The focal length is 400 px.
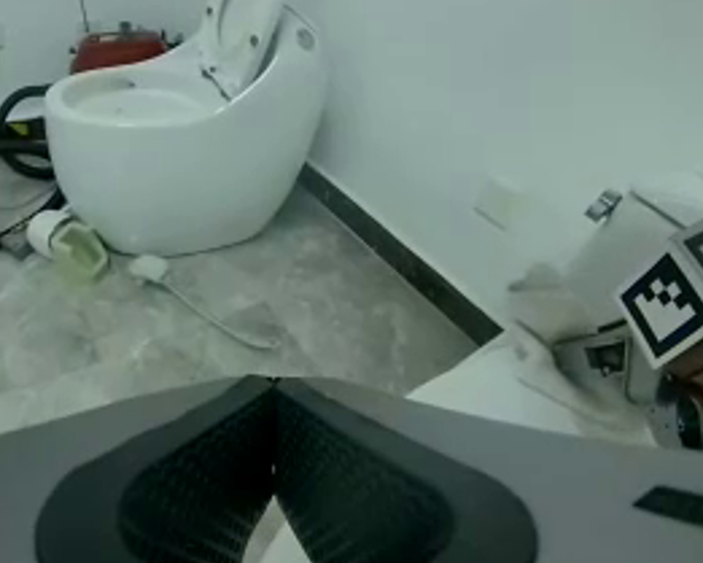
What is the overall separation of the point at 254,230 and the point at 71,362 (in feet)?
1.889

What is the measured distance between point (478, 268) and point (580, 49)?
0.551 m

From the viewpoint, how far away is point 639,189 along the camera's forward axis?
1.464ft

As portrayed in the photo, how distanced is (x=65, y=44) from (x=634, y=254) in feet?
5.334

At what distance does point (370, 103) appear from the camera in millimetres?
1060

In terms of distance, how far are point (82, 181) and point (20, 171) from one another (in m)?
0.581

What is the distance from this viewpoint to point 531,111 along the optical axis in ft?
2.547

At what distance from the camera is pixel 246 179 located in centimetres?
89.3

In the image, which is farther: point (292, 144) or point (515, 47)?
point (292, 144)

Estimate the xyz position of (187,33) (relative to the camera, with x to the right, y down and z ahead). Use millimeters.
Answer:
(-610, -926, 1251)

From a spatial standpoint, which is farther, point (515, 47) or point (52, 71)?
point (52, 71)

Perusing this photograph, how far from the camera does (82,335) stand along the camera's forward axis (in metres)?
0.776

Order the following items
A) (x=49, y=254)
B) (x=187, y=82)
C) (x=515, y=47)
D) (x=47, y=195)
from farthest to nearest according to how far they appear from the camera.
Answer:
1. (x=47, y=195)
2. (x=187, y=82)
3. (x=49, y=254)
4. (x=515, y=47)

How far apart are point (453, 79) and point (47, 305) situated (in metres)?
1.087

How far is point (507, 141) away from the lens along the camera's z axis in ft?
2.761

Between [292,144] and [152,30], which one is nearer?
[292,144]

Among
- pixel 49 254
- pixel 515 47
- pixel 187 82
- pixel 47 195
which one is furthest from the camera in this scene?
pixel 47 195

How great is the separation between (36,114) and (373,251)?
4.251 ft

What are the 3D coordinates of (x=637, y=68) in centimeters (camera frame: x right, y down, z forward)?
(53.0, -34.1, 60.6)

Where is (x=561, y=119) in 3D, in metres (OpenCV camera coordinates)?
(0.430, -0.298, 0.742)

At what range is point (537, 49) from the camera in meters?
0.708

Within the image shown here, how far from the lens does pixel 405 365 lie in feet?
3.251

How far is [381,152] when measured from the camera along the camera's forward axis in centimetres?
110.6
